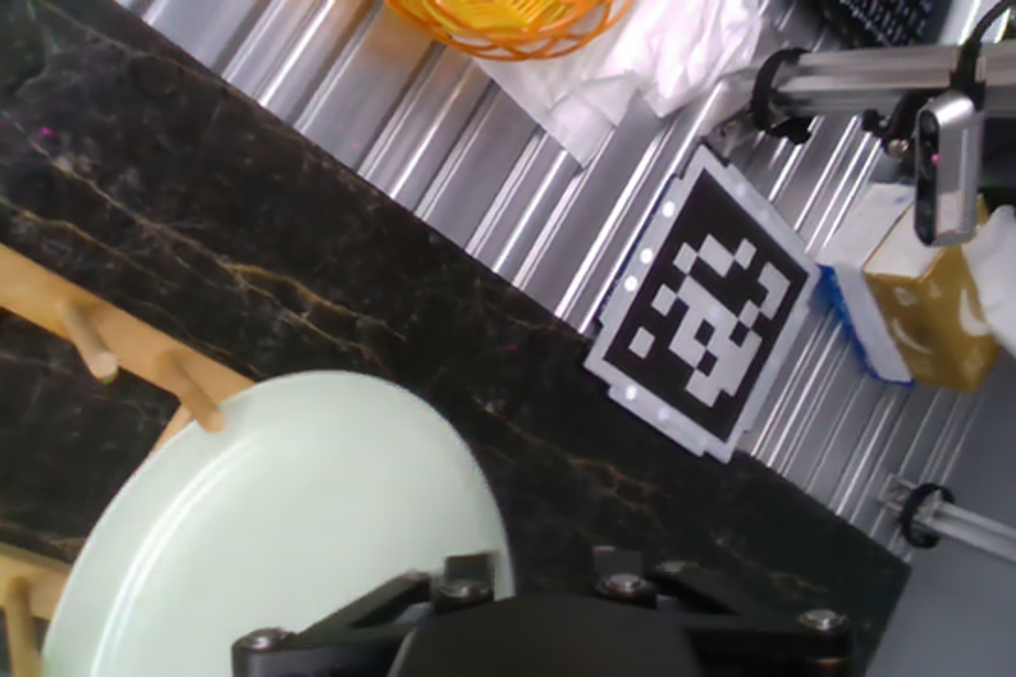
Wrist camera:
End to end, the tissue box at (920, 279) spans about 14.9cm.
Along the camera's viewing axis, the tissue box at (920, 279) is 61.2cm out.
